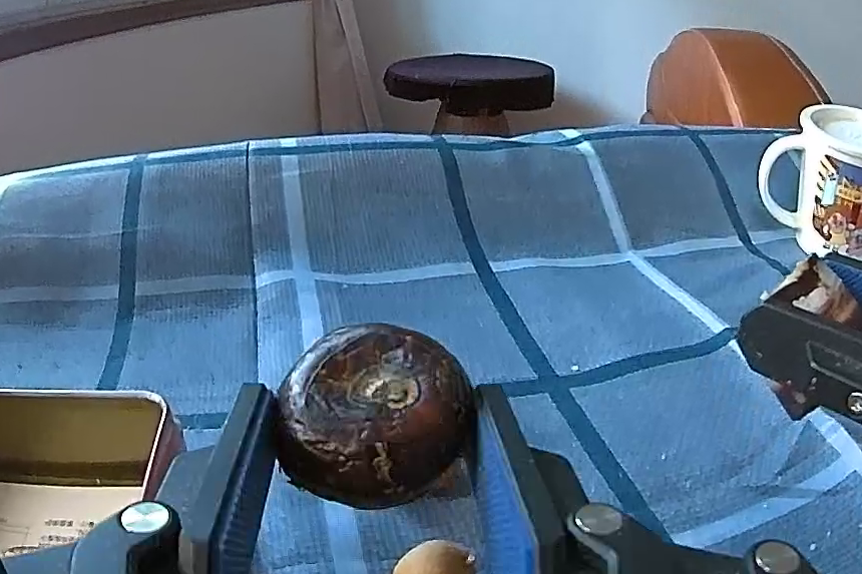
I need to know which of the tray and the dark round fruit is farther from the camera.
Probably the tray.
Please work out how wide the dark round fruit is.
About 3.6 centimetres, judging by the image.
